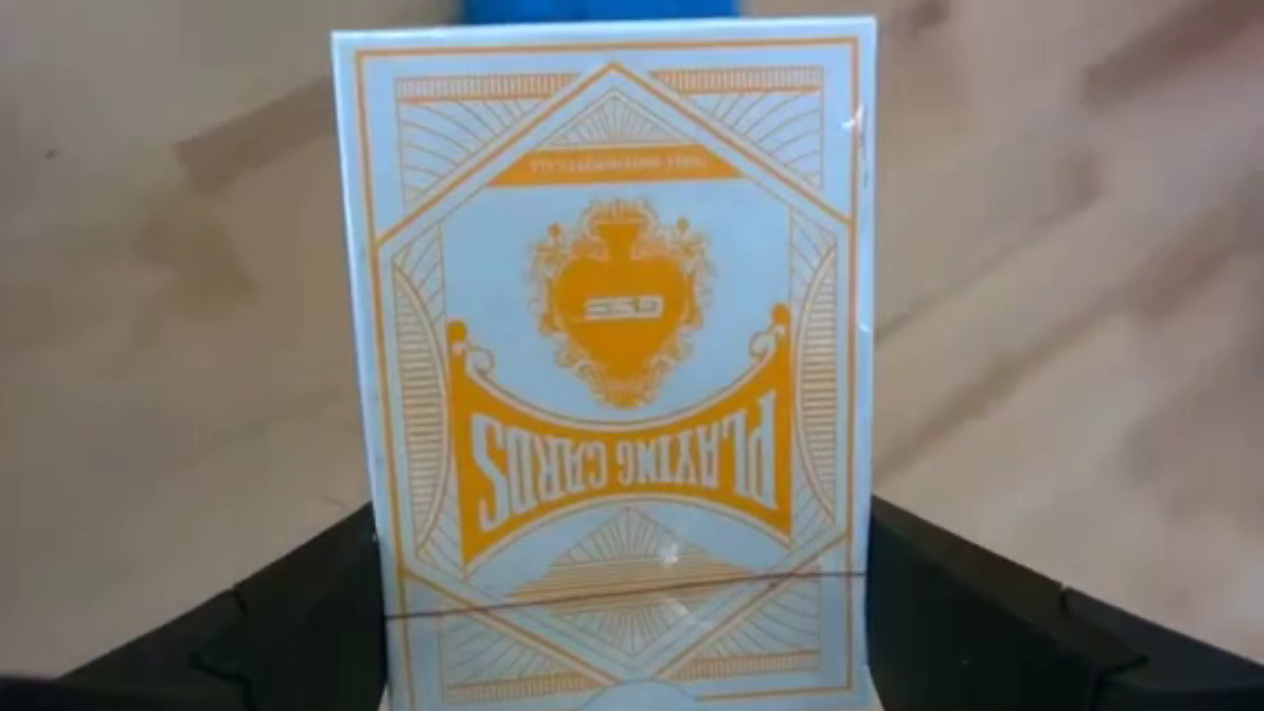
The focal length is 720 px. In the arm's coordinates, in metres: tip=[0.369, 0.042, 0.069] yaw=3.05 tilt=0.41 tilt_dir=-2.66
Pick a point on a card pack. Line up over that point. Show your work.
Card pack: at (607, 374)
Going straight down, the gripper lands at: (625, 525)
Offset right in the image ≈ -0.009 m
Offset up in the image ≈ 0.024 m
Image right, in the arm's axes = (cos(yaw), sin(yaw)) = (cos(3.05), sin(3.05)) = (-0.996, 0.091)
Image up, in the arm's axes = (-sin(yaw), cos(yaw)) = (-0.091, -0.996)
Move = offset right * image right + offset up * image up = -0.009 * (-0.996, 0.091) + 0.024 * (-0.091, -0.996) = (0.007, -0.025) m
Goal = tip + move = (0.369, 0.042) + (0.007, -0.025) = (0.376, 0.017) m
Length of the move = sqrt(0.007^2 + (-0.025)^2) = 0.026 m
Lined up before moving (within 0.02 m)? 0.026 >= 0.02, so no
